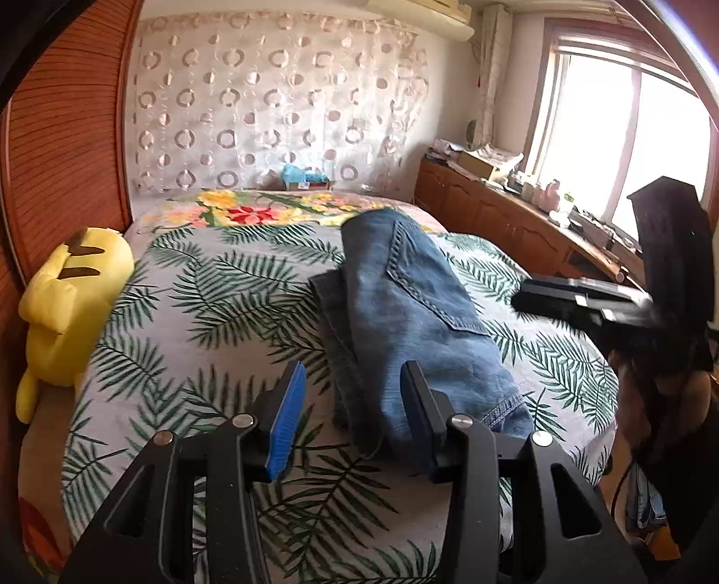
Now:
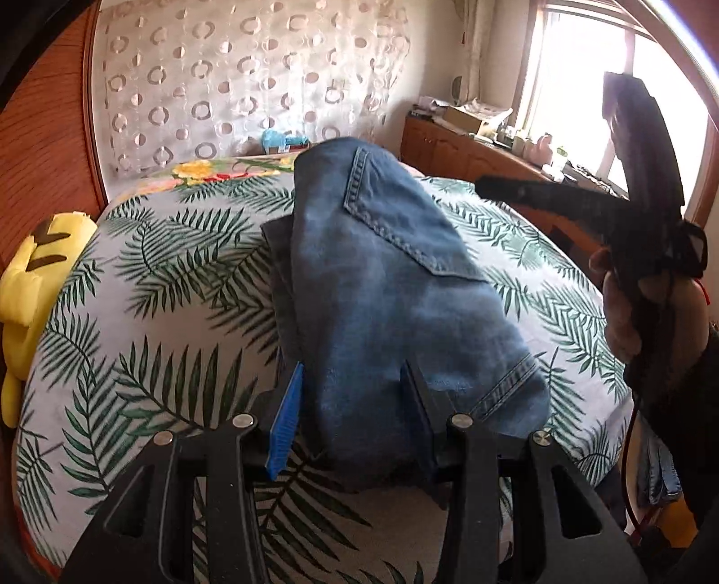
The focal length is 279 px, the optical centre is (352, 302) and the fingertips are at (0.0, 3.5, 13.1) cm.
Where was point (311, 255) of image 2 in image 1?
[365, 311]
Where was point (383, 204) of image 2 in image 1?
[415, 271]
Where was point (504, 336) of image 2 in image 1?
[502, 375]
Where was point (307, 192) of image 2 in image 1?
[357, 258]
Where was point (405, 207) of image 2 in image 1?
[431, 275]
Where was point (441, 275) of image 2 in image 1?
[458, 330]
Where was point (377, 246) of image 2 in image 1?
[413, 305]
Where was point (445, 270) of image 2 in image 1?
[460, 326]
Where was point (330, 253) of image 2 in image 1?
[379, 309]
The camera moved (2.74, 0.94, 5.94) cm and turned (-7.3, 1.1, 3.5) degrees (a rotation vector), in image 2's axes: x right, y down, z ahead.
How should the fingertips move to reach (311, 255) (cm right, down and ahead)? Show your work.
Same point in image 1: (365, 311)
Lens distortion: small
Without the rotation = (365, 311) rotated by (7.3, -1.1, -3.5) degrees = (359, 275)
Disparity in x = 359 - 311 = 48 px
Pixels from centre = 359 - 352 = 7 px
Depth = (focal length * move right - pixels from centre * move ahead) / disparity = (279 * 2.74 - 7 * 5.94) / 48 = (764.46 - 41.58) / 48 = 722.88 / 48 = 15.1 cm
Right of the camera = (x - centre x) * depth / focal length = (311 - 352) * 15.1 / 279 = -2.2 cm
Down from the camera = (y - centre y) * depth / focal length = (255 - 302) * 15.1 / 279 = -2.5 cm
From the fingertips = (right, down, depth) - fingertips = (-2.2, -2.5, 15.1) - (0.0, 3.5, 13.1) = (-2.2, -6.0, 2.0) cm
Between the fingers? no
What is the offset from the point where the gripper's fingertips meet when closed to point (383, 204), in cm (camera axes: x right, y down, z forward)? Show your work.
Same point in image 1: (415, 271)
Lens distortion: too large to triangulate
Estimated depth: about 19.1 cm
Right of the camera: about 2.2 cm
Down from the camera: about -7.0 cm
From the fingertips = (right, down, depth) - fingertips = (2.2, -7.0, 19.1) - (0.0, 3.5, 13.1) = (2.2, -10.5, 6.0) cm
Between the fingers? no
